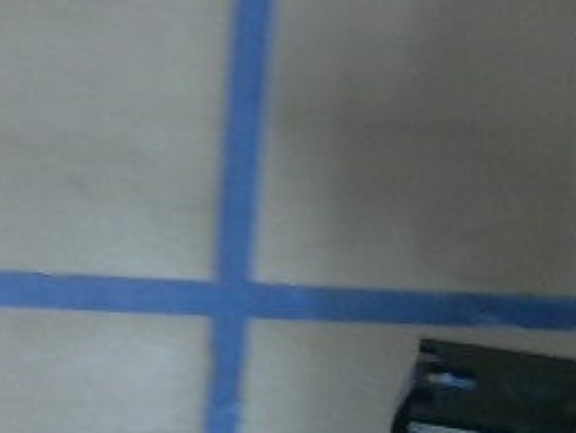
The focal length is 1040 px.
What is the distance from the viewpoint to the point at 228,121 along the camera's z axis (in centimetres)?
26.6

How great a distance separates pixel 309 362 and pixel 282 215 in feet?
0.139

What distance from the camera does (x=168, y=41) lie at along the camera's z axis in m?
0.260

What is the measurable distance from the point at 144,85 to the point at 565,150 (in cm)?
10.9

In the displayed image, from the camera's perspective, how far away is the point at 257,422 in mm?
289

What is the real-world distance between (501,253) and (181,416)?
0.097m

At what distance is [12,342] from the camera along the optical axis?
0.283 meters

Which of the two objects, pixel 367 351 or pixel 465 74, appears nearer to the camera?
pixel 465 74

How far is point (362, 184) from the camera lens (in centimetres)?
26.9

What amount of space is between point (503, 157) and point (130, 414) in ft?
0.399

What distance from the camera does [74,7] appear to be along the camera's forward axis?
258 mm

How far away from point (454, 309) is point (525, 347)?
23mm

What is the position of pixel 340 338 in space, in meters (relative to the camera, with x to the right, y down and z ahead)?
(0.014, 0.033, 0.282)

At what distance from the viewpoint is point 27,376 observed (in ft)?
0.938

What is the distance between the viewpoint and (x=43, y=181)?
271 millimetres

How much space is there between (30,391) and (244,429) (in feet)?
0.188

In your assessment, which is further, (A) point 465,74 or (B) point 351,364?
(B) point 351,364

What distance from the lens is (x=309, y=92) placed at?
0.263 m

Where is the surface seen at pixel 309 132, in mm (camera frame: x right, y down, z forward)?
(6, -21, 266)

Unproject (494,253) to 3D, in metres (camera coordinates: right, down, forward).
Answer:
(0.055, 0.010, 0.274)
